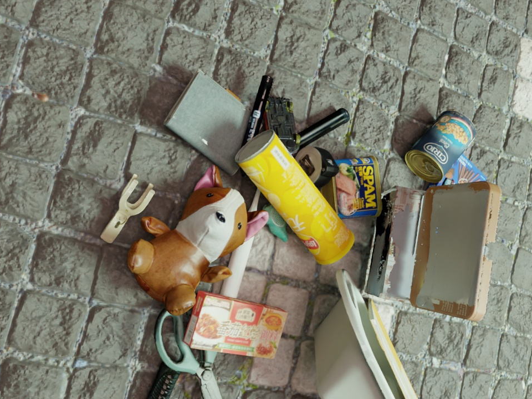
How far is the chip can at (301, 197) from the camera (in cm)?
74.7
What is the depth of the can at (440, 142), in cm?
89.0
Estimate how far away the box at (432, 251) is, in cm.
74.6
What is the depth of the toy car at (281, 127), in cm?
78.1
